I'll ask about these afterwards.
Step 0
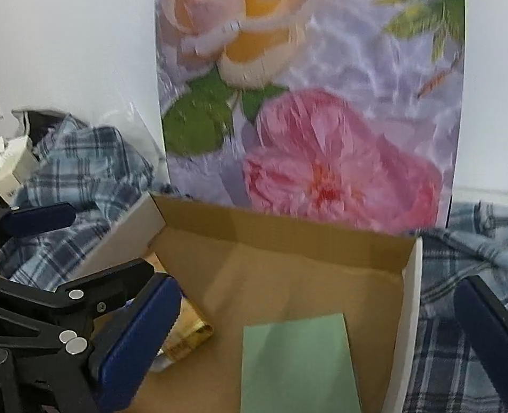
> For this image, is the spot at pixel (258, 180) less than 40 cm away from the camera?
Yes.
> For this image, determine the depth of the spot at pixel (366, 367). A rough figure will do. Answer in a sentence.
In camera coordinates, the spot at pixel (366, 367) has a depth of 17 cm.
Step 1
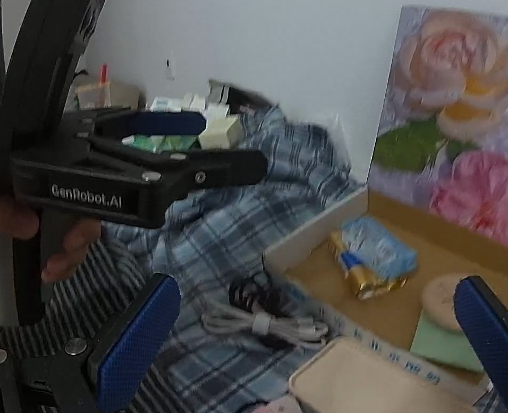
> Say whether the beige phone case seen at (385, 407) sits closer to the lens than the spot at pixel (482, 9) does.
Yes.
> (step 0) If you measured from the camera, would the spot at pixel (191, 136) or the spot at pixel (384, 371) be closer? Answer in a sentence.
Comparing the spot at pixel (191, 136) with the spot at pixel (384, 371), the nearer to the camera is the spot at pixel (384, 371).
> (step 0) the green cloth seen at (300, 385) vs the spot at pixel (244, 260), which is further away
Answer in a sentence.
Comparing the spot at pixel (244, 260) and the green cloth seen at (300, 385), the more distant object is the spot at pixel (244, 260).
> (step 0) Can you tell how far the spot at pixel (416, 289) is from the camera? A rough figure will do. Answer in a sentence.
From where the picture was taken, the spot at pixel (416, 289) is about 17 cm away.
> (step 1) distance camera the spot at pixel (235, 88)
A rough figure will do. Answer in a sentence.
Looking through the camera, the spot at pixel (235, 88) is about 66 cm away.
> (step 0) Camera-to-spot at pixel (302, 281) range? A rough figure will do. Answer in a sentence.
Along the camera's viewing axis, the spot at pixel (302, 281) is 24 cm out.
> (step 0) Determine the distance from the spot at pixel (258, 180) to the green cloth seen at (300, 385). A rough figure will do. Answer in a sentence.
The green cloth seen at (300, 385) lies at a distance from the spot at pixel (258, 180) of about 19 cm.
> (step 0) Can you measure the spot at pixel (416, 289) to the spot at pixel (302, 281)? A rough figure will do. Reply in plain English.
Straight-line distance, the spot at pixel (416, 289) to the spot at pixel (302, 281): 9 cm.
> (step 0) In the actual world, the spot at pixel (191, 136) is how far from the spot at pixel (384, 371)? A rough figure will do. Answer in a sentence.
A straight line from the spot at pixel (191, 136) to the spot at pixel (384, 371) would be 27 cm long.
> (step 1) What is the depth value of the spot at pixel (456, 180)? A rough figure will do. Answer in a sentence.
The camera is separated from the spot at pixel (456, 180) by 35 cm.
